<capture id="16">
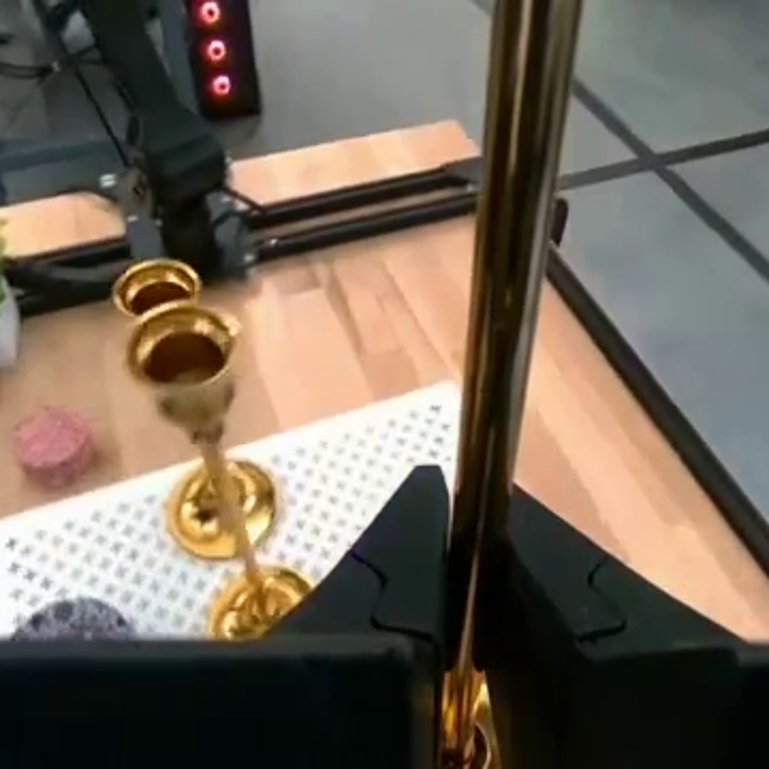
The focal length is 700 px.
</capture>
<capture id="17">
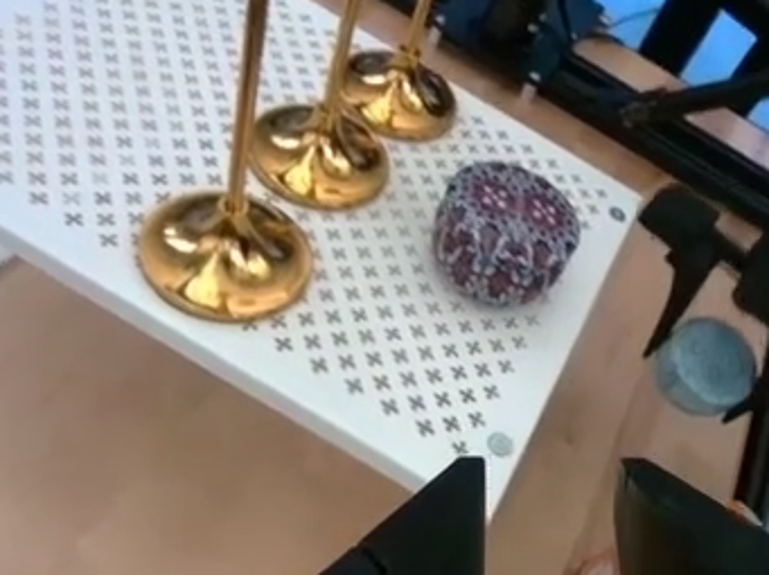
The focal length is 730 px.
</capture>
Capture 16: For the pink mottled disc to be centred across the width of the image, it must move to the right.
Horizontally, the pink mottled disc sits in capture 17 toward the right.
